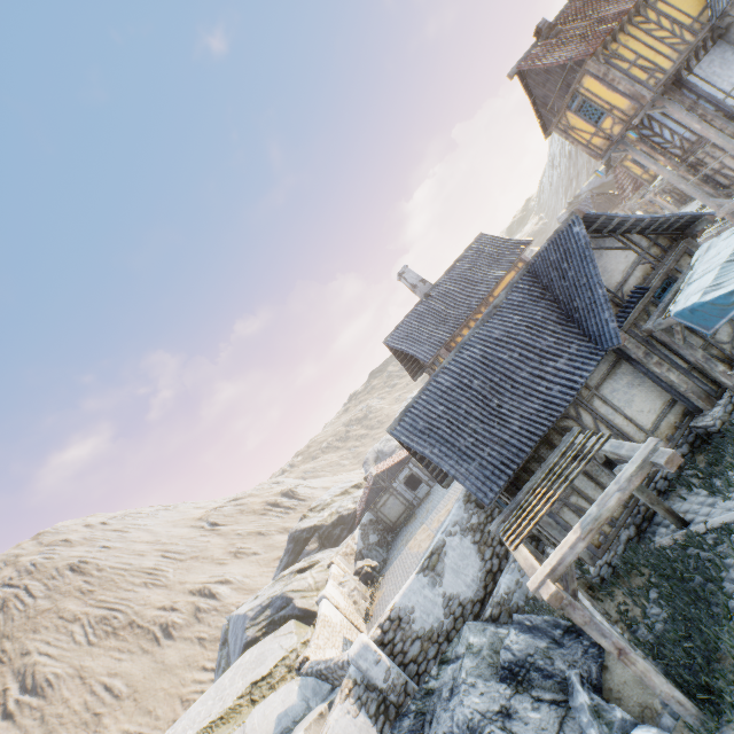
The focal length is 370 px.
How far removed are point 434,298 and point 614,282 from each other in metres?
13.0

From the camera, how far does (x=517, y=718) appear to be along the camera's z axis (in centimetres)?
684

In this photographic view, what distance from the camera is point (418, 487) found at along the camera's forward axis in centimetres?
3731

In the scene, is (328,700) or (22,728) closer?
(328,700)

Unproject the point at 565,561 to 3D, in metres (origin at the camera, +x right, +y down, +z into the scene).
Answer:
(3.20, 3.13, 5.91)

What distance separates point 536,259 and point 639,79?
10.1 m

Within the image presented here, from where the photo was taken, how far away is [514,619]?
8.79 m

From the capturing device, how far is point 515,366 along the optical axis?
36.4 feet

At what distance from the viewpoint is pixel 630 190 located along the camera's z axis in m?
34.5

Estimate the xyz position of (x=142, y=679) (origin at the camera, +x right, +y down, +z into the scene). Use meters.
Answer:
(-25.68, 35.79, 42.03)

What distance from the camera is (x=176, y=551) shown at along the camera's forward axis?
6419 cm

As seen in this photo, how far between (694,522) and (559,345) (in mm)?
5128

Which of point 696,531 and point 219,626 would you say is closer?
point 696,531

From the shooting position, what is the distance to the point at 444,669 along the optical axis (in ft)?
29.4

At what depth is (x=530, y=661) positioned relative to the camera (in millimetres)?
7965

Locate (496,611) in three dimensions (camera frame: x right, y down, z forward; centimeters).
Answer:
(369, 701, 1051)

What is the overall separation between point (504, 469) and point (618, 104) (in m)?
17.3

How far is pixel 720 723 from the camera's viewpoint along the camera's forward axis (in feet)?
17.9

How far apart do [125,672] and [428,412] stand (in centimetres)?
5626

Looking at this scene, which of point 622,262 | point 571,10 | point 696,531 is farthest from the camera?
point 571,10

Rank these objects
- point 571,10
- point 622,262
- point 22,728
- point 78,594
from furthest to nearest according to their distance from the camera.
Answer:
point 78,594 → point 22,728 → point 571,10 → point 622,262

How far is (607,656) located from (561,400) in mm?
5524
